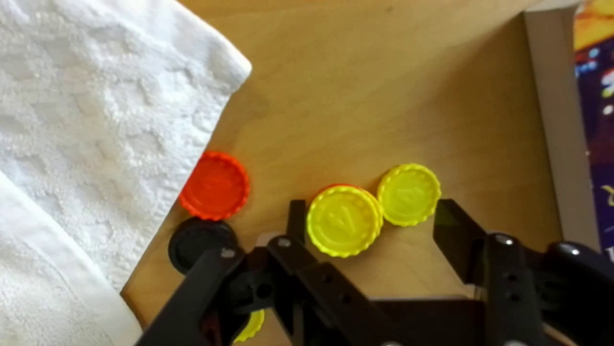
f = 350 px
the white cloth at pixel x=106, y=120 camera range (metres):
0.125
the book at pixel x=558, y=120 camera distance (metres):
0.160
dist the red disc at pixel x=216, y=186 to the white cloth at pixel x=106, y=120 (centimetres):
5.1
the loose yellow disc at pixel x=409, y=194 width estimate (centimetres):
3.1
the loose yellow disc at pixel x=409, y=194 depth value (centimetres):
17.2
